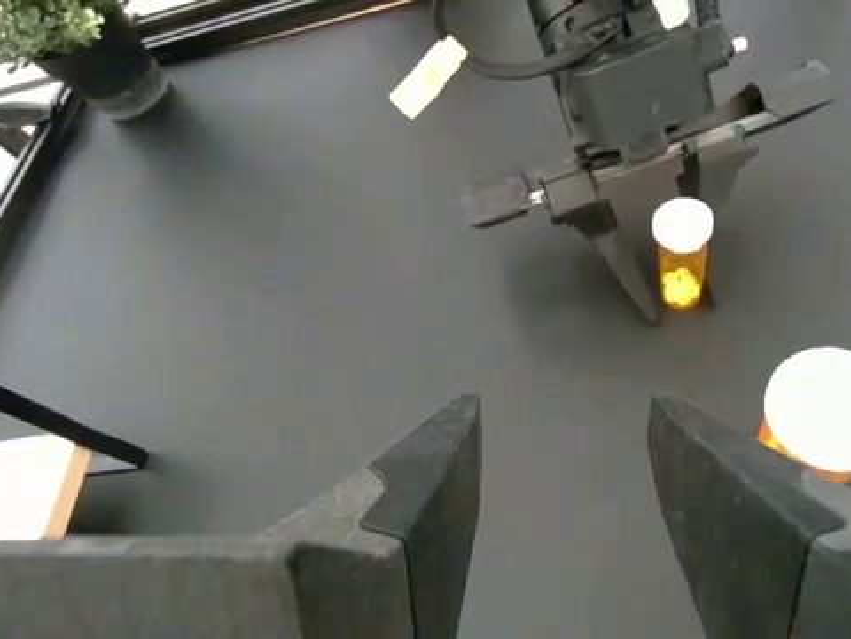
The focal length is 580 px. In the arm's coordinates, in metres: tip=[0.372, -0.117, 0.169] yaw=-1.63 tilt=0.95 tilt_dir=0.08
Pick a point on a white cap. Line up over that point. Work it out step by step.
White cap: at (835, 410)
Where the gripper would land: (608, 586)
Error right in the picture: about 0.089 m
Error up in the picture: about 0.043 m
Picture right, in the arm's axes = (cos(yaw), sin(yaw)) = (cos(-1.63), sin(-1.63)) = (-0.059, -0.998)
Picture up, in the arm's axes = (-sin(yaw), cos(yaw)) = (0.998, -0.059)
Move = error right * picture right + error up * picture up = 0.089 * (-0.059, -0.998) + 0.043 * (0.998, -0.059) = (0.038, -0.091) m
Goal = tip + move = (0.372, -0.117) + (0.038, -0.091) = (0.410, -0.208) m
Distance to move = sqrt(0.038^2 + (-0.091)^2) = 0.099 m
Lined up before moving (within 0.02 m)? 0.099 >= 0.02, so no
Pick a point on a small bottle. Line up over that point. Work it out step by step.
Small bottle: at (683, 219)
Where the gripper would land: (608, 586)
Error right in the picture: about 0.052 m
Error up in the picture: about 0.145 m
Picture right, in the arm's axes = (cos(yaw), sin(yaw)) = (cos(-1.63), sin(-1.63)) = (-0.059, -0.998)
Picture up, in the arm's axes = (-sin(yaw), cos(yaw)) = (0.998, -0.059)
Move = error right * picture right + error up * picture up = 0.052 * (-0.059, -0.998) + 0.145 * (0.998, -0.059) = (0.142, -0.060) m
Goal = tip + move = (0.372, -0.117) + (0.142, -0.060) = (0.514, -0.177) m
Distance to move = sqrt(0.142^2 + (-0.060)^2) = 0.154 m
Lined up before moving (within 0.02 m)? 0.154 >= 0.02, so no
